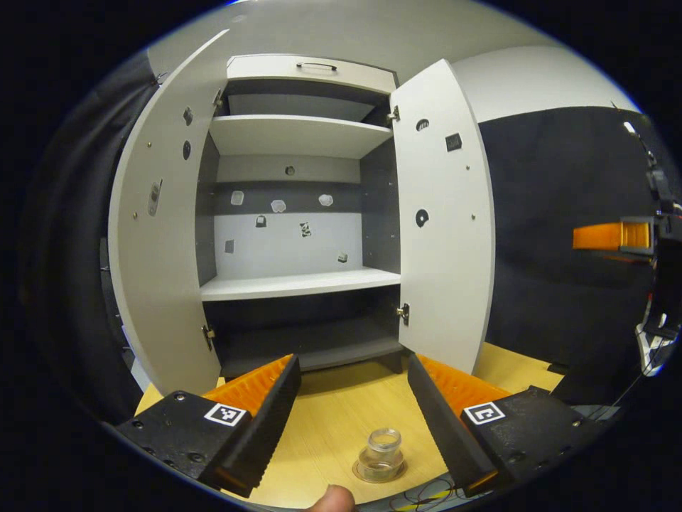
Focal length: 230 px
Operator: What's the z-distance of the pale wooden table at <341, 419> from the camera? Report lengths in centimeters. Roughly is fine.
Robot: 37 centimeters.
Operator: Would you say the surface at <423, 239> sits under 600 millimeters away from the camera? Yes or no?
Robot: Yes.
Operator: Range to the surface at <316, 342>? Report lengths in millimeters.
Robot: 552 millimeters.
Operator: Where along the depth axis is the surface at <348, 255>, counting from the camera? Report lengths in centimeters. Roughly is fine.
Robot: 76 centimeters.
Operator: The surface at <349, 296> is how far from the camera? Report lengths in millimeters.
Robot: 738 millimeters.
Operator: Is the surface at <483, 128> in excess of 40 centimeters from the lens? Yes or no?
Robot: Yes.
